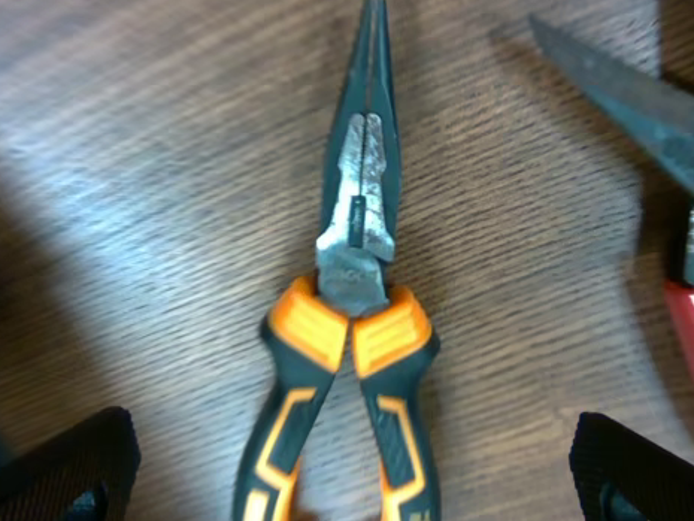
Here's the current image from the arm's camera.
[request] Of pixel (611,126) and pixel (442,388), which has the smaller depth?
[reply] Pixel (611,126).
[request] What is the distance between the camera and pixel (461,290)? Answer in inches.
[reply] 4.9 inches.
[request] How far are pixel (521,473) and pixel (502,14) from each other? Answer in inches.
[reply] 4.8 inches.
